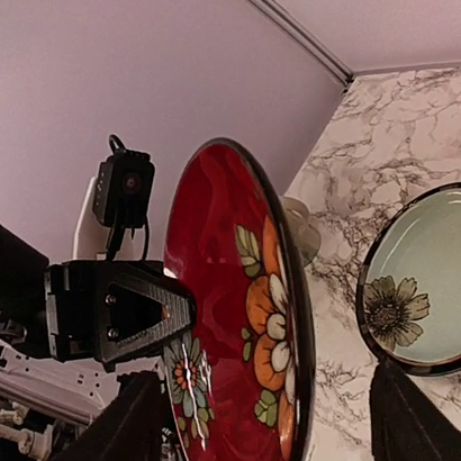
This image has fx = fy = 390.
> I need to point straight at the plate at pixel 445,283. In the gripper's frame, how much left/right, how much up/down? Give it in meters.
Move 0.20 meters to the right and 0.16 meters down.
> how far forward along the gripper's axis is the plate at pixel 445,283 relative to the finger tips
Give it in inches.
Something like 9 inches.
